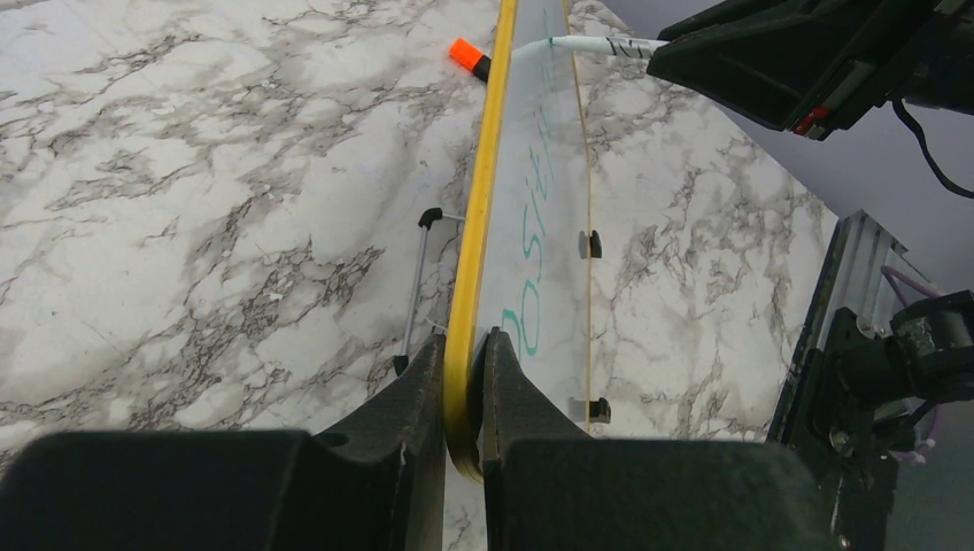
Query: How far must I translate sideways so my jaws align with the large yellow-framed whiteboard at (522, 270)?
Result: 0.019 metres right.
Query: How far must I translate sideways so my jaws align with the white marker at (638, 48)?
Result: 0.091 metres right.
Query: How much farther forward along the approach axis is the white marker at (638, 48) than the fingertips?
Result: 0.197 metres.
Query: What's the along-axis gap between the gripper tips and the large yellow-framed whiteboard at (522, 270)?
Result: 0.045 metres.
